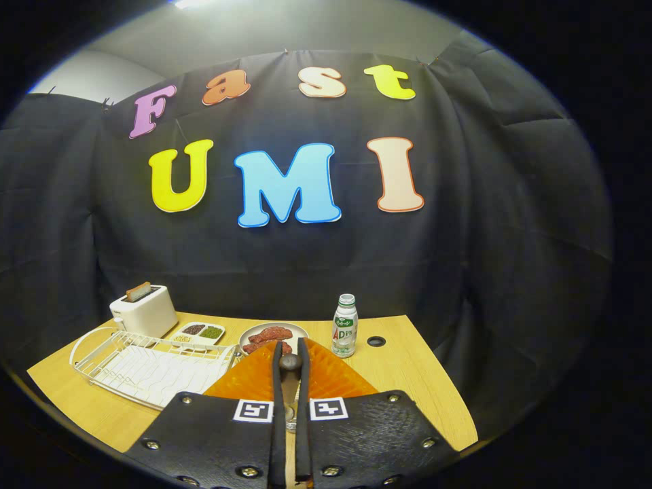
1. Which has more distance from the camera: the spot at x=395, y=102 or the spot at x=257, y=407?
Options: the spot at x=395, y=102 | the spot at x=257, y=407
the spot at x=395, y=102
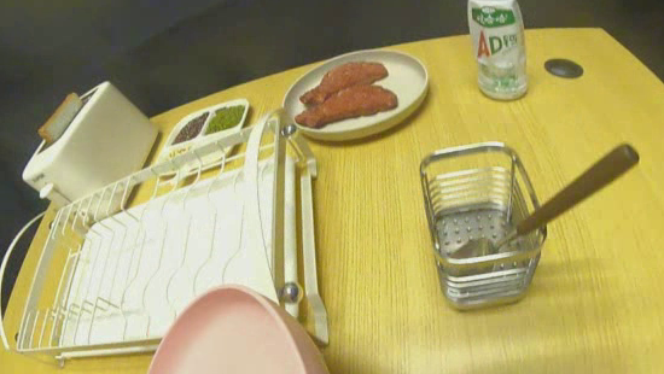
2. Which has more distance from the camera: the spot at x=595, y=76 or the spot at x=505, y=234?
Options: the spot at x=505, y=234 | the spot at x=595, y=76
the spot at x=595, y=76
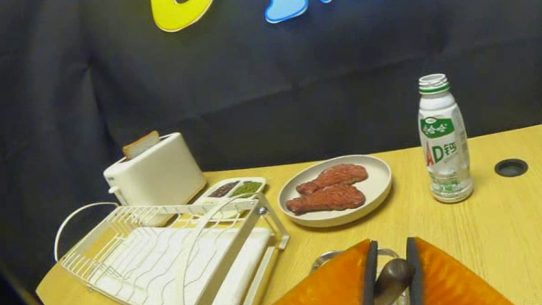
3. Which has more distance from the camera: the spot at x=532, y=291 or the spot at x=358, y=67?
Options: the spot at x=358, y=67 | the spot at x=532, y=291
the spot at x=358, y=67
